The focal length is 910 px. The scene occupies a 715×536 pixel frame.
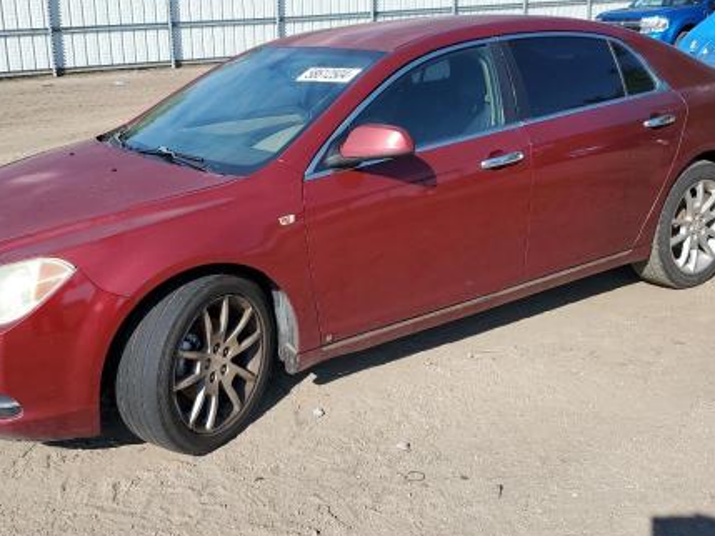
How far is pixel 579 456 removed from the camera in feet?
12.0

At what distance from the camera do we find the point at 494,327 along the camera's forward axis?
492 centimetres

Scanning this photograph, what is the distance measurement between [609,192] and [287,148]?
1880 mm

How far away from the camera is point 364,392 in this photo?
13.7 ft

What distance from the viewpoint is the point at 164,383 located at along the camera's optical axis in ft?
11.0

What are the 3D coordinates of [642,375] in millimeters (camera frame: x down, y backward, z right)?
(501, -4364, 1330)

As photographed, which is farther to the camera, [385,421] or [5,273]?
[385,421]

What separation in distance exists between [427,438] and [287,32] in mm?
19345

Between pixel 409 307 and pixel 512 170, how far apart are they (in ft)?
2.71

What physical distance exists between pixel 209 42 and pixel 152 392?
62.8 ft

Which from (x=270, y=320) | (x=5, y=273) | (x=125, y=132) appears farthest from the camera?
(x=125, y=132)

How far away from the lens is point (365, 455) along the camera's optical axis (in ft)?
12.0

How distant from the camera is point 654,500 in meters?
3.35

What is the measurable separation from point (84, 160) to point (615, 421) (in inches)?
104

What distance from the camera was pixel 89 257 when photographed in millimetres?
3234

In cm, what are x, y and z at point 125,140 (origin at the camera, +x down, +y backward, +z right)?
(-64, -447, -116)

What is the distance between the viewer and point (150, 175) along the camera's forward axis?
3.77 metres

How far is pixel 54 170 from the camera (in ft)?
13.3

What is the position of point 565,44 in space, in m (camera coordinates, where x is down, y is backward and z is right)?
(-1.16, -4.72, 1.07)

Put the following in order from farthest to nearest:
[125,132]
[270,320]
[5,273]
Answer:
[125,132]
[270,320]
[5,273]

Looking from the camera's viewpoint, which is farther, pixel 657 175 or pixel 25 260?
pixel 657 175

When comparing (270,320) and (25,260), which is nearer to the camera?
(25,260)

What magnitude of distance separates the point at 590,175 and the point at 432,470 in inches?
73.8
